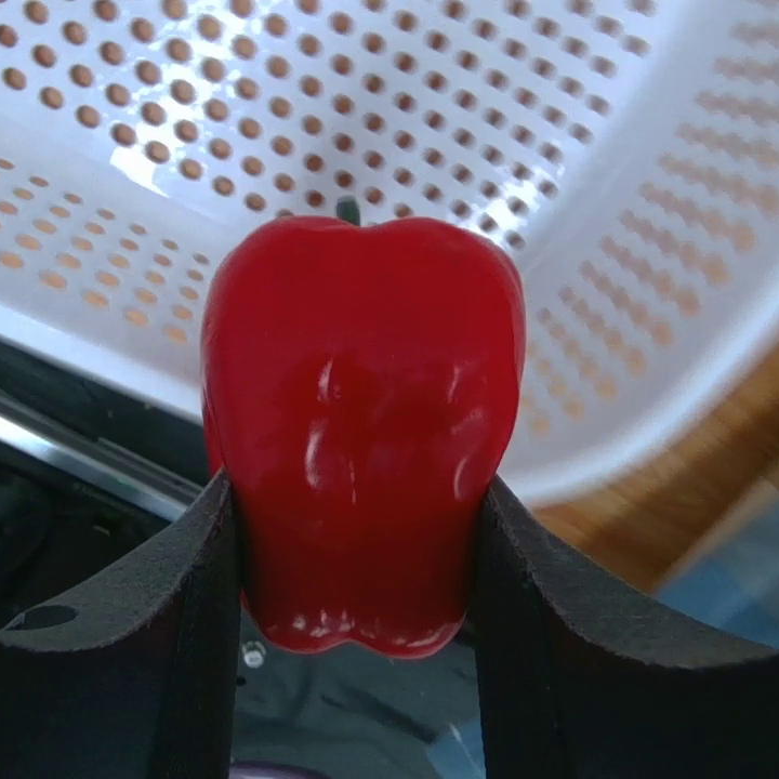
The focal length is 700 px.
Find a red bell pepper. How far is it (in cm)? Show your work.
Pixel: (362, 425)
Edges: (349, 641), (369, 227)
Size in the image = √((369 − 349)² + (641 − 227)²) = 414 px
Actual size ≈ 7.5 cm
Distance = focal length × actual size ÷ size in the image = 700 × 7.5 ÷ 414 = 12.7 cm
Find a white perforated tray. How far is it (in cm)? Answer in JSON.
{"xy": [675, 245], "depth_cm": 23.0}
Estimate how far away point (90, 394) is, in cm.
26.9
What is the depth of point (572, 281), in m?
0.263
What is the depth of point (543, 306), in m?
0.271
